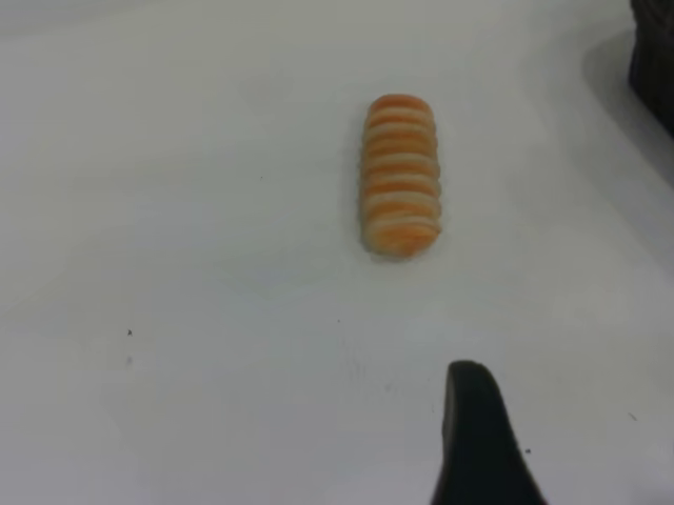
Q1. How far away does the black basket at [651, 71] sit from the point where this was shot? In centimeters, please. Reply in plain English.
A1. The distance between the lens and the black basket at [651, 71] is 56.8 cm.

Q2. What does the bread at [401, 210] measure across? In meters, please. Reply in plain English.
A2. The width of the bread at [401, 210] is 0.063 m.

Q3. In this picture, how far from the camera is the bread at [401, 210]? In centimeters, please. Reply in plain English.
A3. The estimated depth of the bread at [401, 210] from the camera is 50.0 cm.

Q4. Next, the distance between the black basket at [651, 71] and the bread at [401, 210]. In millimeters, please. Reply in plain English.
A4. The black basket at [651, 71] and the bread at [401, 210] are 265 mm apart.

